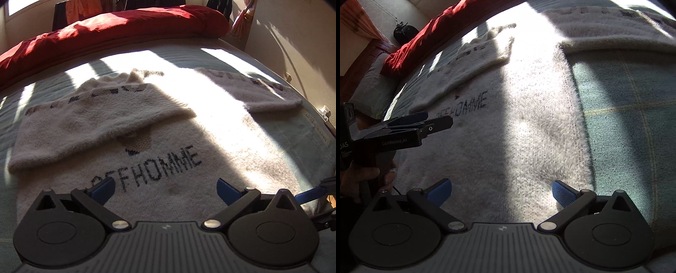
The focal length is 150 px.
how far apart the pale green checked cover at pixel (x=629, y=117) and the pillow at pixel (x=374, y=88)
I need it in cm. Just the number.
143.3
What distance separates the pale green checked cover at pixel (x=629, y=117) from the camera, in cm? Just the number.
13.3
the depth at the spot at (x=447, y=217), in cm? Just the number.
6.4
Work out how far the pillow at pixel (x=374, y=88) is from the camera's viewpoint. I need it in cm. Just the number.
86.5
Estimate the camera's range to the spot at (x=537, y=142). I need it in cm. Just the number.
18.3
